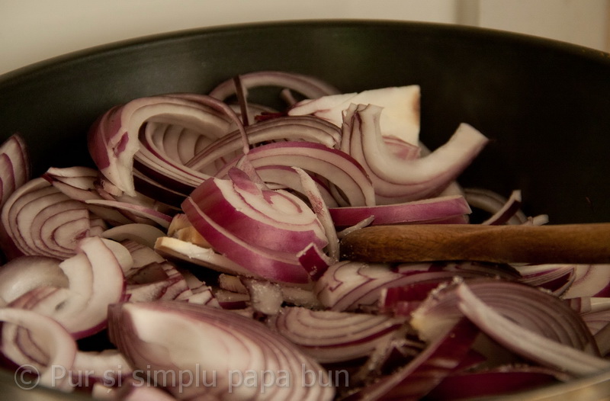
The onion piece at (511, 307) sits 25 cm from the camera.
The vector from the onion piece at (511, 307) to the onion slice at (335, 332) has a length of 5 cm.
